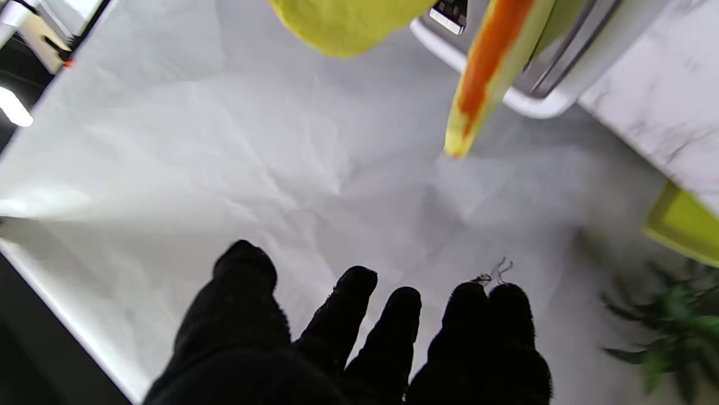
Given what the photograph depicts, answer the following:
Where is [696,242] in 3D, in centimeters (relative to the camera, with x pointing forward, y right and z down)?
(61.1, 69.9, 5.5)

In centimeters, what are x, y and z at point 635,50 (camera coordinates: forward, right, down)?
(29.5, 27.6, -16.0)

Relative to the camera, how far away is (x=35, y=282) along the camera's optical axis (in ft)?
2.482

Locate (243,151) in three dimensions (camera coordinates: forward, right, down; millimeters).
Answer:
(758, -270, -158)

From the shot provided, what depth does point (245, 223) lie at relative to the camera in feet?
2.557

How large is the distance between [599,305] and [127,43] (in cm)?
121.5

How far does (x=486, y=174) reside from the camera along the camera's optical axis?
734 millimetres

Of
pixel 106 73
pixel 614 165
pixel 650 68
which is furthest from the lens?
pixel 106 73

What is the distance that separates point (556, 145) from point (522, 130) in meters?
0.080

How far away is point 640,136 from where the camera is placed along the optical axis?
1.220ft

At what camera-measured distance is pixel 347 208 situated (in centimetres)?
77.1

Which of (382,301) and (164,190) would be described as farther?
(164,190)

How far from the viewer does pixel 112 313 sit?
0.727m

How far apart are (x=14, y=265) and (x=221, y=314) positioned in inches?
44.10

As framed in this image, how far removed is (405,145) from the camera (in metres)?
0.760

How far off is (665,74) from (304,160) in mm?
635

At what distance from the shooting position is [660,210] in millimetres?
630

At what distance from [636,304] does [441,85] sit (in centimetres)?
63.2

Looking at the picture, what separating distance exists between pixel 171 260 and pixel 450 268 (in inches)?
26.41

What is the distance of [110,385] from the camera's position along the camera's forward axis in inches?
28.67

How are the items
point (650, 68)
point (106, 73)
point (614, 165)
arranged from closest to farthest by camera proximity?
1. point (650, 68)
2. point (614, 165)
3. point (106, 73)
